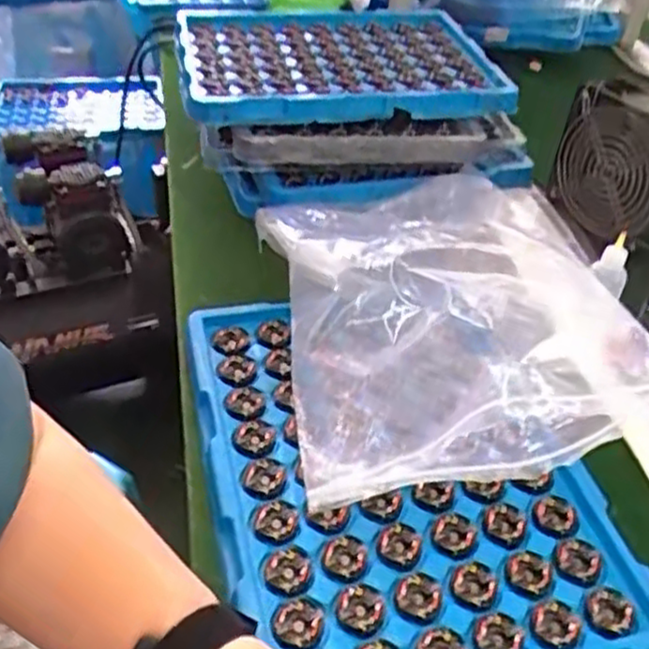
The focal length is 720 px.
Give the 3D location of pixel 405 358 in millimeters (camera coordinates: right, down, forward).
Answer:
(70, 30, 626)

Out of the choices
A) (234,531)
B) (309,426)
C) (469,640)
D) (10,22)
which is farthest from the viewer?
(10,22)

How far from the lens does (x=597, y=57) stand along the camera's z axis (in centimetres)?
143.1

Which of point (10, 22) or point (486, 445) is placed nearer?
point (486, 445)

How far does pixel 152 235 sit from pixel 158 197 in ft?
0.248

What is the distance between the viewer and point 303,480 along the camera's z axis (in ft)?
1.749

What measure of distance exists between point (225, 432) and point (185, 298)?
18.9 centimetres

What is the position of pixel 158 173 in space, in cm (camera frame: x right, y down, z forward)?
(-31.0, -28.0, 135.4)

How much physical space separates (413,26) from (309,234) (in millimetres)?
432

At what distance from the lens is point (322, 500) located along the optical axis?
20.43 inches

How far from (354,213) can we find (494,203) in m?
0.144

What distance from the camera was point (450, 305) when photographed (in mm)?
576

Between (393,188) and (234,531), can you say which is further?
(393,188)

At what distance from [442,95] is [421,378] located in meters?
0.380

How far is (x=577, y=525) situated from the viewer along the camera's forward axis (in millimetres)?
517

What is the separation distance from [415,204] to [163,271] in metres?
0.742

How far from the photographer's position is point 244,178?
818mm

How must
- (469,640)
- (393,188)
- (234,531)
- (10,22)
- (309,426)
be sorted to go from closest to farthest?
1. (469,640)
2. (234,531)
3. (309,426)
4. (393,188)
5. (10,22)

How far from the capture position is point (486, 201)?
753 millimetres

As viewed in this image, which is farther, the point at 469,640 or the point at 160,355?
the point at 160,355

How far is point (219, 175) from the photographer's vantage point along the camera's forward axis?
0.839 m

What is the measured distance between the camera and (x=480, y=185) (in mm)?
773

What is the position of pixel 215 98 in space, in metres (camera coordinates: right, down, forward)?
(-0.115, -0.237, 0.765)
